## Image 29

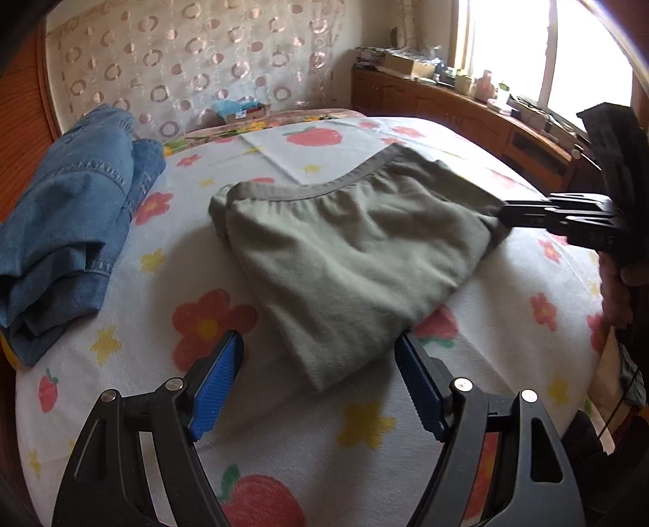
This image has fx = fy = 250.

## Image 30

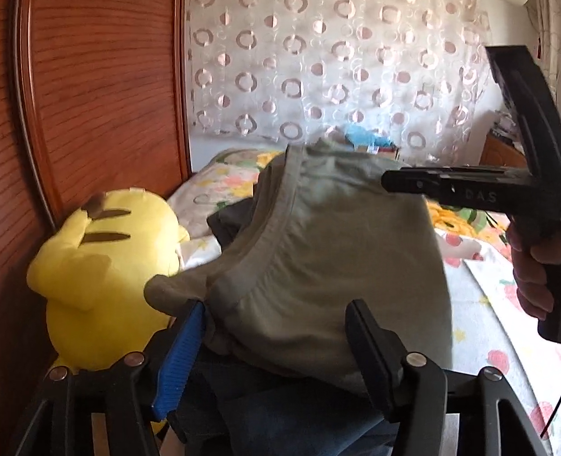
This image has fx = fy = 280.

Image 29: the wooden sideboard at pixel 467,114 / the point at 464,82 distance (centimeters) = 38.2
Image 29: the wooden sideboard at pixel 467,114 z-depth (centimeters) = 98.6
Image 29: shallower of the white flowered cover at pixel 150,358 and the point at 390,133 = white flowered cover at pixel 150,358
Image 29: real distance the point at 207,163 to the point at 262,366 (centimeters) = 24.7
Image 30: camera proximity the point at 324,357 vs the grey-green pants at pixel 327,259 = point at 324,357
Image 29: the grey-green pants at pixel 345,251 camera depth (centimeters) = 13.0
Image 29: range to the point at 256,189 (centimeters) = 14.0
